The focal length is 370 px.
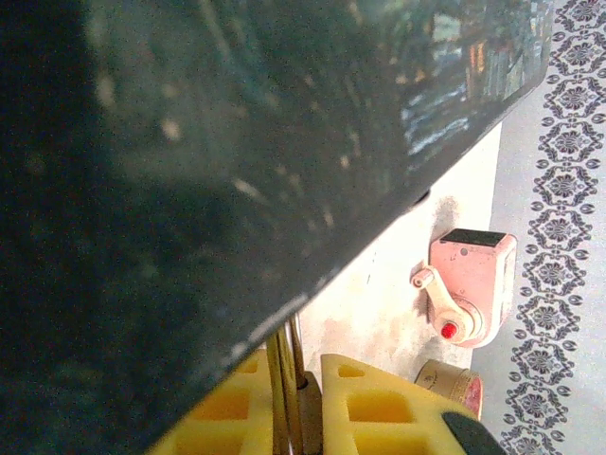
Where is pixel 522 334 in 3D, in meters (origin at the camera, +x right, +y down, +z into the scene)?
(0.313, 0.144, 0.512)

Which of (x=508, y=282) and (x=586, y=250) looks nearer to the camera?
(x=508, y=282)

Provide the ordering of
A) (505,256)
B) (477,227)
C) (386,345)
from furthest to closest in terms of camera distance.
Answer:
(477,227) → (505,256) → (386,345)

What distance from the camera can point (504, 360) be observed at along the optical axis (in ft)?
1.72

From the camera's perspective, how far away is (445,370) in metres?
0.32

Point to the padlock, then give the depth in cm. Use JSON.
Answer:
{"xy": [310, 422], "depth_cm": 6.7}

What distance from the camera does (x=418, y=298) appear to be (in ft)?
0.98

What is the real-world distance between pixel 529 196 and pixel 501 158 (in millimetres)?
69

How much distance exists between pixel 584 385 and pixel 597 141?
1.029 feet

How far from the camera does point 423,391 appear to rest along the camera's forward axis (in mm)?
70

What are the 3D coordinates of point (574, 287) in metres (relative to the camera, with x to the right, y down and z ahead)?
(0.364, 0.075, 0.482)

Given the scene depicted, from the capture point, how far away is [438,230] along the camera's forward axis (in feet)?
1.05

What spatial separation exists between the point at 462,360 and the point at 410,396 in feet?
1.42

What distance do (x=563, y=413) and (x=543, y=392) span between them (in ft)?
0.10

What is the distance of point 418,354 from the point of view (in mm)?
313

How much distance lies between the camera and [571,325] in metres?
0.48

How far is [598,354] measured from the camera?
0.46 meters

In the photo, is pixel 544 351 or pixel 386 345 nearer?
pixel 386 345
